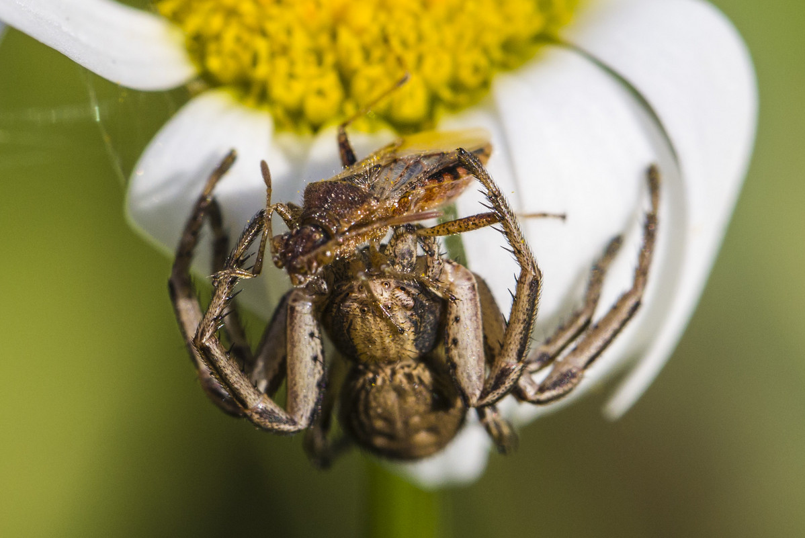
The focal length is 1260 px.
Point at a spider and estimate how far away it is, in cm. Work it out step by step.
Location: (390, 331)
Edge pixels: (185, 335), (632, 315)
Apparent size = sqrt((632 - 185)**2 + (335 - 315)**2) = 447 px
Physical size ~ 1.7 cm
Distance from the camera = focal length * physical size / apparent size = 1260 * 1.7 / 447 = 4.8 cm
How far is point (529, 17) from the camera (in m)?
0.051
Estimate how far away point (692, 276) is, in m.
0.051
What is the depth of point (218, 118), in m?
0.050
